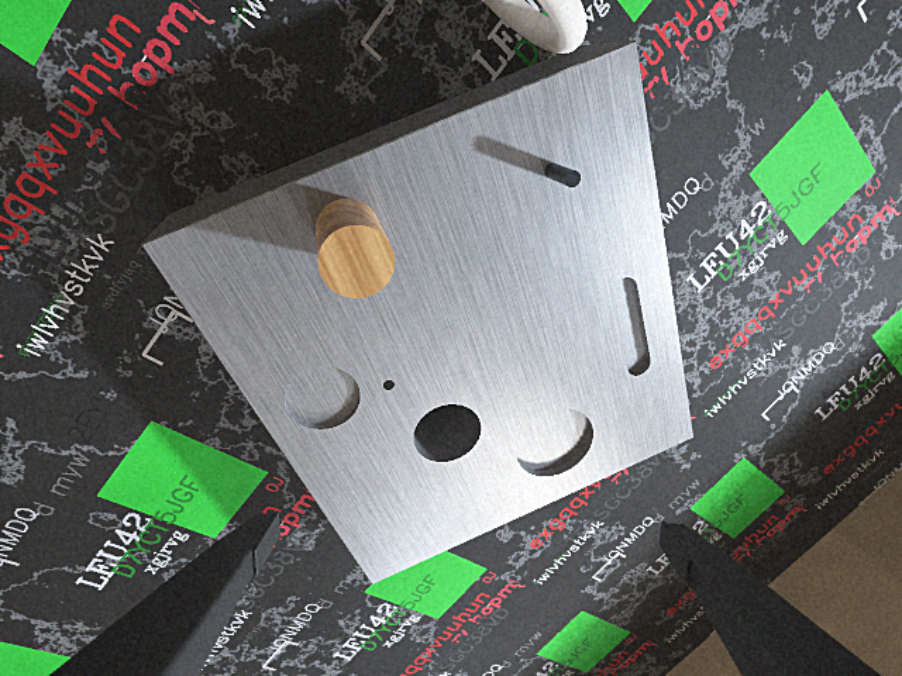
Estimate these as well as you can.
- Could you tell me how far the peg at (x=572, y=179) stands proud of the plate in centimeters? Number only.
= 2
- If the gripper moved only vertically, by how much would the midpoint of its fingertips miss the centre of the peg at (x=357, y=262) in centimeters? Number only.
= 6
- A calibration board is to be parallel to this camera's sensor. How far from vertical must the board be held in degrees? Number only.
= 61
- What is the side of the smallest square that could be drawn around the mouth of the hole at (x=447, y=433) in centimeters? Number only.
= 3
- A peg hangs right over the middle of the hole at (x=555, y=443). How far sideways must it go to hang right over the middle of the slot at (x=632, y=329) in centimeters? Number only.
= 7
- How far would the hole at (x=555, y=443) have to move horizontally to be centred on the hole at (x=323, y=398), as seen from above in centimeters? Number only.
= 12
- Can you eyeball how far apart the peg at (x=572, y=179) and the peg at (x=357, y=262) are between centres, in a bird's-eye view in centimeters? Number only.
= 8
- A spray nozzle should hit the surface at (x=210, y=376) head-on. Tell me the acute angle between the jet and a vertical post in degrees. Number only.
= 0
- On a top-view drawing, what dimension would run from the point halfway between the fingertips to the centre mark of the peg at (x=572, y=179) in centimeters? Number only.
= 9
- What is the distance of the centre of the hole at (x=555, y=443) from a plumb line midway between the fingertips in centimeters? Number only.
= 9
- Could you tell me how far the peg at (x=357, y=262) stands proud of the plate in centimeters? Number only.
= 4
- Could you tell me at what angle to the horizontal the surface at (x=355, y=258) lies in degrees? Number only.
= 0
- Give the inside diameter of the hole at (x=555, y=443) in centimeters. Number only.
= 4
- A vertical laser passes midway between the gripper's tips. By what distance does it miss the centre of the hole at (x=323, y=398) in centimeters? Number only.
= 4
